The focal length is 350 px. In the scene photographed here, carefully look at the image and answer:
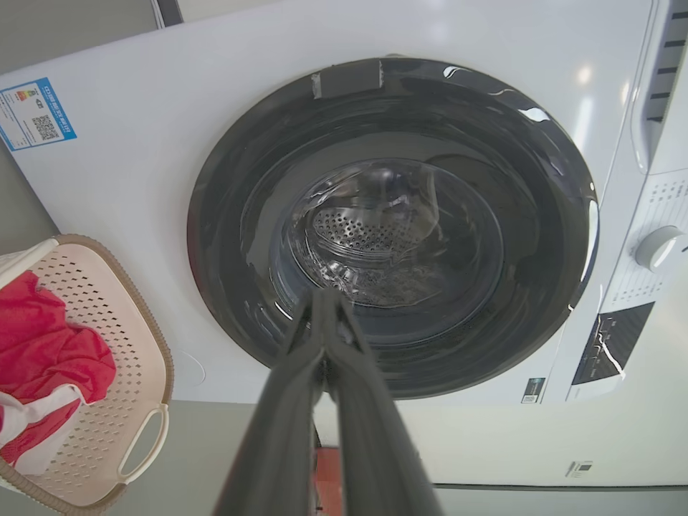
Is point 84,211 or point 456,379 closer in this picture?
point 84,211

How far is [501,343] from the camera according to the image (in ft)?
1.600

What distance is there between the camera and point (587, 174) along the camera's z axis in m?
0.357

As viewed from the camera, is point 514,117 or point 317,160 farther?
point 317,160

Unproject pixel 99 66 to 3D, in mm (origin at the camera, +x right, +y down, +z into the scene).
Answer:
(-257, -203, 342)

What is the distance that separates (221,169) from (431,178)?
9.49 inches

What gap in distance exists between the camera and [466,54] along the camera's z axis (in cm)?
31.5

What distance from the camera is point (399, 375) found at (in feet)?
1.805

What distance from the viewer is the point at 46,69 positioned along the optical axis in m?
0.347

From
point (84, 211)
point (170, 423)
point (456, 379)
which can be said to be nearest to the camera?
point (84, 211)

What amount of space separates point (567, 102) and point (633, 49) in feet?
0.214

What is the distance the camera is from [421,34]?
31.0 centimetres

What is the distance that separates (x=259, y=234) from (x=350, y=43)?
0.809ft

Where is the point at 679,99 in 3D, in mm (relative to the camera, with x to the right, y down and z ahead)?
(319, -150, 325)

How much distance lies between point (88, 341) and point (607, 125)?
0.675 m

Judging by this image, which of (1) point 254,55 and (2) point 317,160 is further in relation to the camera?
(2) point 317,160

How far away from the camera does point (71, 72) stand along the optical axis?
0.347 metres

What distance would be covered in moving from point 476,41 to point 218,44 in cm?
24.3

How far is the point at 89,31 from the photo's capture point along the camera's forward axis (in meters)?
0.341

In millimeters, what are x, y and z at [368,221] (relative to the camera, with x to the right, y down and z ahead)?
(34, -50, 483)

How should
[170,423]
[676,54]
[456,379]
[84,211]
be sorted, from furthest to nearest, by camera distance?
[170,423], [456,379], [84,211], [676,54]

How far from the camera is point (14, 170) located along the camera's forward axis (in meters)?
0.431

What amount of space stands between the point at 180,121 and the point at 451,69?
284mm
